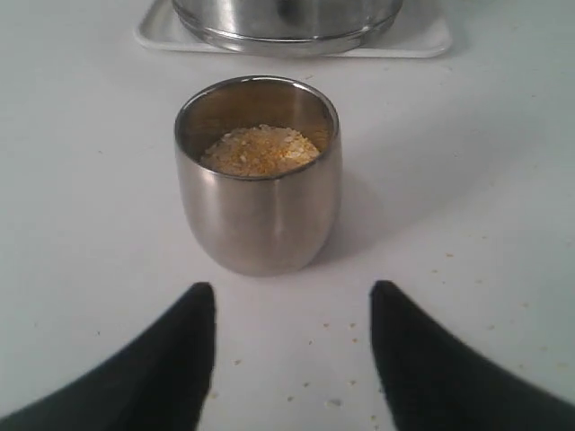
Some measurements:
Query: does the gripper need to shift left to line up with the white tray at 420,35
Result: Nope.
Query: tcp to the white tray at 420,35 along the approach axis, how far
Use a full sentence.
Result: Projected onto the approach axis, the distance from the fingertips to the white tray at 420,35 comes to 30.0 centimeters.
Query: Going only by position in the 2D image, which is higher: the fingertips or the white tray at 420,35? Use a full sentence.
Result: The white tray at 420,35 is higher in the 2D image.
